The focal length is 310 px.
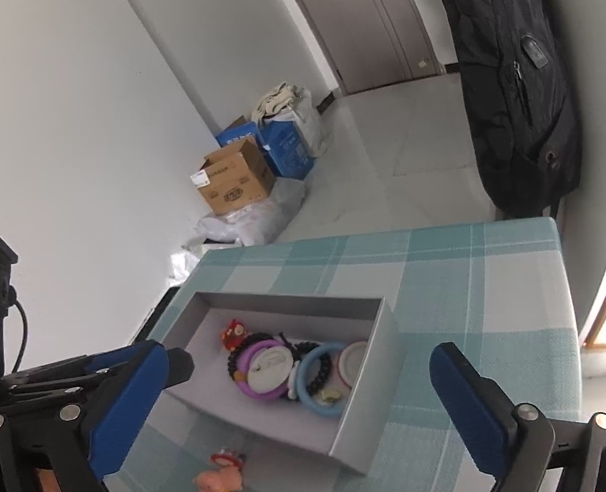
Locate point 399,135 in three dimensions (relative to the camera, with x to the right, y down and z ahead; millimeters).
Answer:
(482, -554, 1460)

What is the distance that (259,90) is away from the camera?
1692mm

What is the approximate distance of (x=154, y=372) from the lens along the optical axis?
0.302ft

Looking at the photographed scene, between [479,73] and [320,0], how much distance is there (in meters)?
2.281

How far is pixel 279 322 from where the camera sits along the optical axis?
9.97 inches

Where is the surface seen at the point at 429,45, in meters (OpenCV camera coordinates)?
(0.925, -1.472, 1.829)

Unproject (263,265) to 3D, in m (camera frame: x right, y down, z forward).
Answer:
(-0.047, 0.023, 0.375)

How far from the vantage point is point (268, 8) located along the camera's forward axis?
68.91 inches

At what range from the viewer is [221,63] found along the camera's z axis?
1.443 metres

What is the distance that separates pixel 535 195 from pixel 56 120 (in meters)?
1.300

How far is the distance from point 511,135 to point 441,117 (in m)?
1.296

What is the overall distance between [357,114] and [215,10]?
3.721ft

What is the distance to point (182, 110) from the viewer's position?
4.045ft

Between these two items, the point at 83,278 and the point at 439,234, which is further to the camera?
the point at 83,278

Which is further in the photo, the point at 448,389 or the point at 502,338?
the point at 502,338

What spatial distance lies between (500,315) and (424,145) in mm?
1268

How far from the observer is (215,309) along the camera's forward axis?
0.948 ft

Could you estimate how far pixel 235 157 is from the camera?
1.142 m

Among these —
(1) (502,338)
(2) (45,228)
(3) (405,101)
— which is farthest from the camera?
(3) (405,101)

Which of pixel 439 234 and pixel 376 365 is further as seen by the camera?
pixel 439 234

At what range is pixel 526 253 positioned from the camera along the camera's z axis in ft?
0.703

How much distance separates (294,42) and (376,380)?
8.031ft

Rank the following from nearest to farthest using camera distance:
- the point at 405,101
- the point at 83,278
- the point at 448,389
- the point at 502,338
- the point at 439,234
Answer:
the point at 448,389 → the point at 502,338 → the point at 439,234 → the point at 83,278 → the point at 405,101
